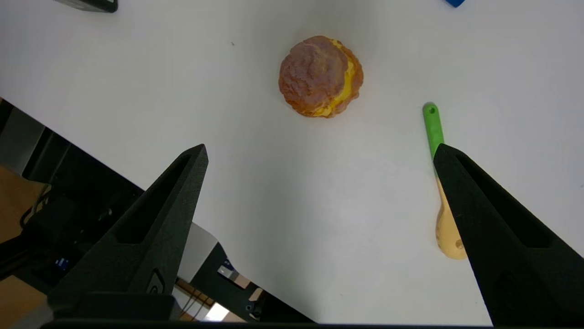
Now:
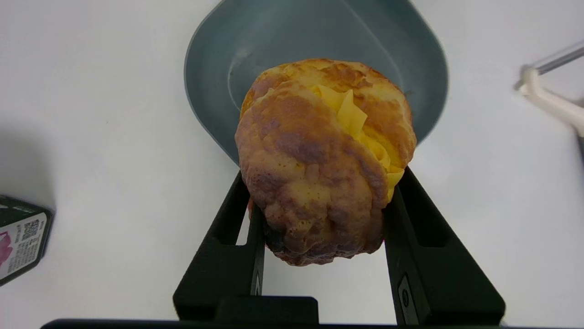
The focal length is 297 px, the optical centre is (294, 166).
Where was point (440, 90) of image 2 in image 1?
out of view
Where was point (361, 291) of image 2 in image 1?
out of view
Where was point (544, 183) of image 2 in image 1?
out of view
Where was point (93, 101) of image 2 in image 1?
out of view
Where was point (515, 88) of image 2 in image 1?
out of view
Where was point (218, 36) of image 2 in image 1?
out of view
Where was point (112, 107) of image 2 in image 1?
out of view
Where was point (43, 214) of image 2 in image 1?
out of view
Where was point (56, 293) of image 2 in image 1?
[137, 37]
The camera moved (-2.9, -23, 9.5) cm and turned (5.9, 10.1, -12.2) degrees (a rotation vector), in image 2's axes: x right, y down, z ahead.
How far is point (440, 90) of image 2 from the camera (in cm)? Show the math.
Same point in image 1: out of view, so can't triangulate
Estimated depth ≈ 18.0 cm
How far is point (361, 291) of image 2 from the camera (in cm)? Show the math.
Same point in image 1: out of view, so can't triangulate
Estimated depth ≈ 21.5 cm
